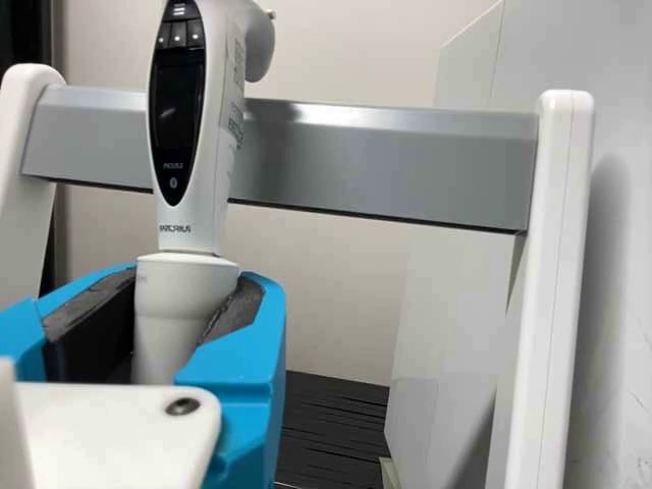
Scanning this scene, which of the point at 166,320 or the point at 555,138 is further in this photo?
the point at 555,138

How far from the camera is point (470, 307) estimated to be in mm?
327

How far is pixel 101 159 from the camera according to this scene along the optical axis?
0.226 m

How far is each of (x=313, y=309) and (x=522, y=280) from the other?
0.772 meters

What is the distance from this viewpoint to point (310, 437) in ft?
1.945

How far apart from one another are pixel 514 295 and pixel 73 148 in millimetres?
224

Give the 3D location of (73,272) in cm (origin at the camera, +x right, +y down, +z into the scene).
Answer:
(-60.7, 6.6, 108.5)

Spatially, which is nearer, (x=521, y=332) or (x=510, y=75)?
(x=521, y=332)

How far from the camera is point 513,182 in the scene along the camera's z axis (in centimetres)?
18.5

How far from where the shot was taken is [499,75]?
31.8cm

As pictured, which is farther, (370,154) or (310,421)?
(310,421)

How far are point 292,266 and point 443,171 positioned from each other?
76.2 centimetres

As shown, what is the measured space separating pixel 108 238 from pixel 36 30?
45.4 centimetres

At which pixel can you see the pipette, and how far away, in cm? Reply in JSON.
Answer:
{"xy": [188, 133], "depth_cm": 11.7}

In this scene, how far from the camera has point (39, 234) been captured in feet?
0.826

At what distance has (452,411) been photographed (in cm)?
34.4

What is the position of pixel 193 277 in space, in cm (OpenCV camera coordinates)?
(-3.3, 0.8, 11.2)

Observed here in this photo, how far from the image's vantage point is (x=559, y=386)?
6.65 inches
